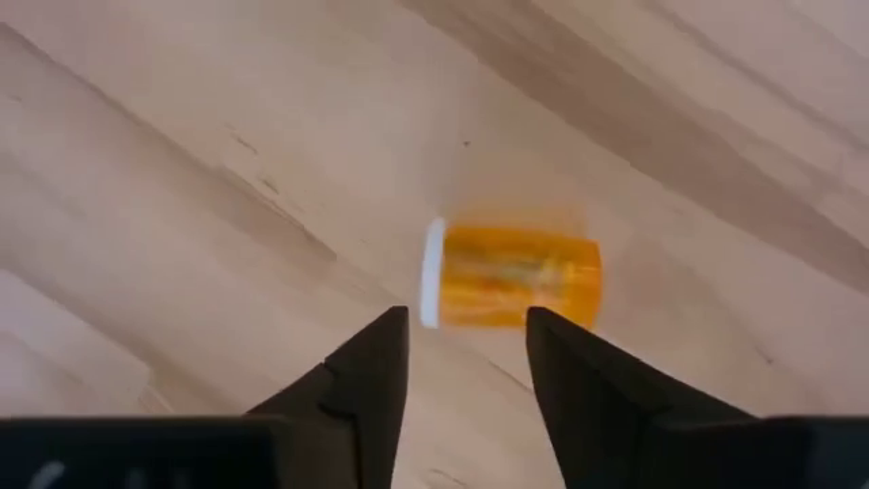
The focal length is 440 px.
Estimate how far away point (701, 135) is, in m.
0.17
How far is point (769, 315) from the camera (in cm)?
18.9
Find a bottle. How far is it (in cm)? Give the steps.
Pixel: (512, 277)
Edge pixels: (438, 275), (602, 277)
Apparent span = sqrt((602 - 438)^2 + (277 - 275)^2) = 164 px
Real span ≈ 6.3 cm
Depth = focal length * real span / apparent span = 440 * 6.3 / 164 = 16.9 cm
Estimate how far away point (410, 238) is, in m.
0.21
